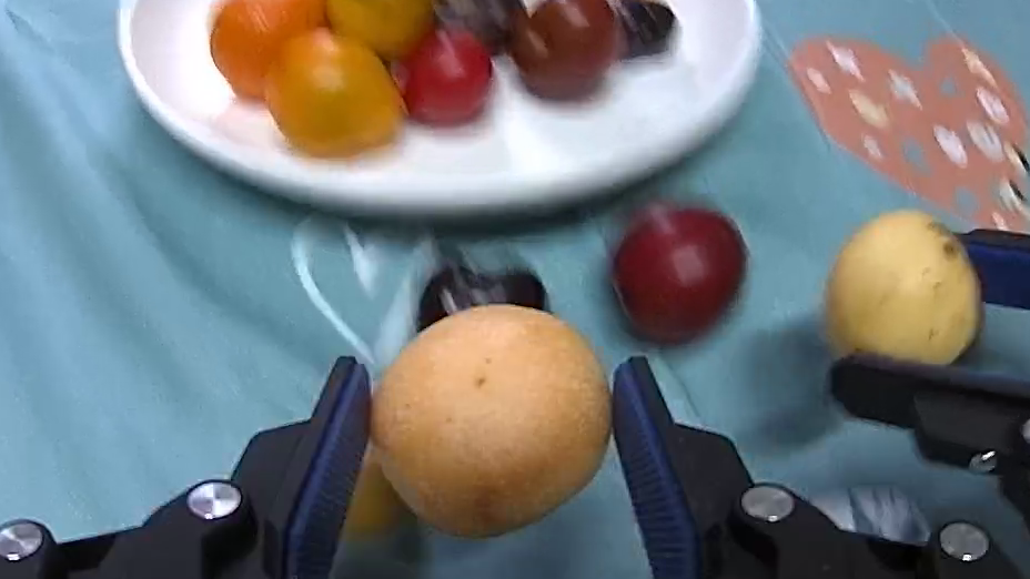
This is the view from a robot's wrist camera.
[request] If you traced a finger across the picture starting from its left side, would it hit the small orange fruit at (x=251, y=27) after the pale yellow fruit at (x=491, y=417)?
[reply] No
[request] A laser rangefinder at the camera fires one pulse that strikes both the small orange fruit at (x=251, y=27) and the pale yellow fruit at (x=491, y=417). Does the reflection off the small orange fruit at (x=251, y=27) come back earlier?
[reply] No
[request] Pulled directly away from the camera, would the small orange fruit at (x=251, y=27) lead the way ahead of the pale yellow fruit at (x=491, y=417)?
[reply] Yes
[request] After turning this image a quarter turn counterclockwise, is the small orange fruit at (x=251, y=27) below or above the pale yellow fruit at (x=491, y=417)?
[reply] Below
[request] Which is safer from a crop that removes the top part of the photo, the pale yellow fruit at (x=491, y=417) or the small orange fruit at (x=251, y=27)?
[reply] The pale yellow fruit
[request] A caption banner slides in from one edge of the photo. From which edge, top or bottom, must it come to cover the small orange fruit at (x=251, y=27) before the pale yellow fruit at (x=491, y=417)?
[reply] Top
